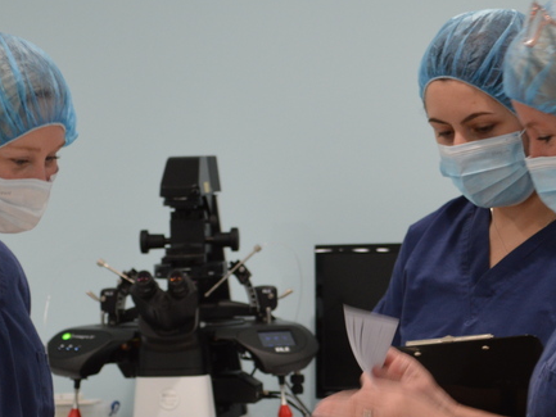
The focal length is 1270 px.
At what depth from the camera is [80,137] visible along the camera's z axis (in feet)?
11.5

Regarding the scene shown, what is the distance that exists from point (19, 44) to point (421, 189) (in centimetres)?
178

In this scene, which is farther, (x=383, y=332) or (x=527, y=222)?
(x=527, y=222)

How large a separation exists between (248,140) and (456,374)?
75.3 inches

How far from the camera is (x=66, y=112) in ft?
6.09

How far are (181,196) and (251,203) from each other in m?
0.57

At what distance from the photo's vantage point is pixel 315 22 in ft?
11.4

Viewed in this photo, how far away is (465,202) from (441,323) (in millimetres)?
206

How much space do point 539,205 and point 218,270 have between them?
126 cm

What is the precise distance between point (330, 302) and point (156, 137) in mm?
694

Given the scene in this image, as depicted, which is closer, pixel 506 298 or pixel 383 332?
pixel 383 332

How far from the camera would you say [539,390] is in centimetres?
137

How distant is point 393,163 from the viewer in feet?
11.2

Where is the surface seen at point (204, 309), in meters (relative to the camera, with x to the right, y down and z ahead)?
(-0.17, 0.23, 2.91)

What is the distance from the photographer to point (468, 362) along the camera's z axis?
1.63 metres

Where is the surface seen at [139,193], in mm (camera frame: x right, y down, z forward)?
(-378, -40, 3520)

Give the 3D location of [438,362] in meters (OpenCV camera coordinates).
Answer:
(0.21, 0.20, 1.62)

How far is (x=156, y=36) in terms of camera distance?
352 centimetres

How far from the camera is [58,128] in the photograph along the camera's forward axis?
72.2 inches

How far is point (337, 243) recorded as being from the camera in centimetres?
343

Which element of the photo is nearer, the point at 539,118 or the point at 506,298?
the point at 539,118
